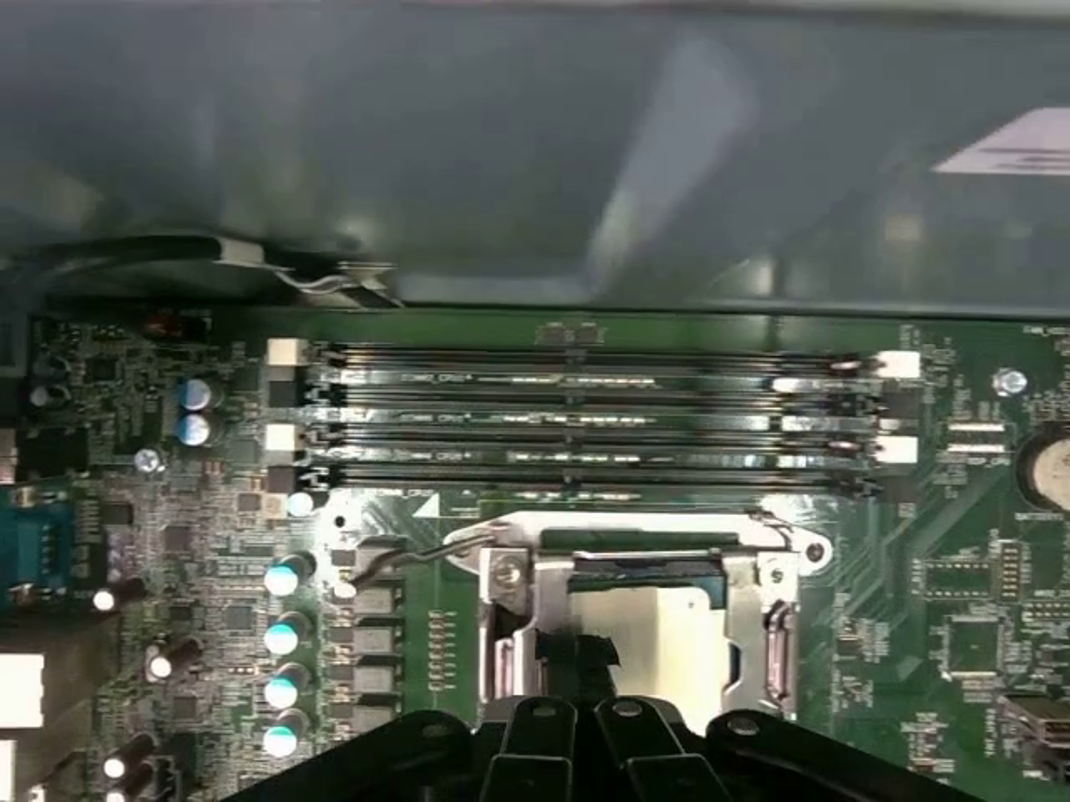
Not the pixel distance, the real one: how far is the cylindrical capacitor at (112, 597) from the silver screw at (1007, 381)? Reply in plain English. Around 240 mm.
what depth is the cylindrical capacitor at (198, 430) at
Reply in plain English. It's roughly 166 mm from the lens.
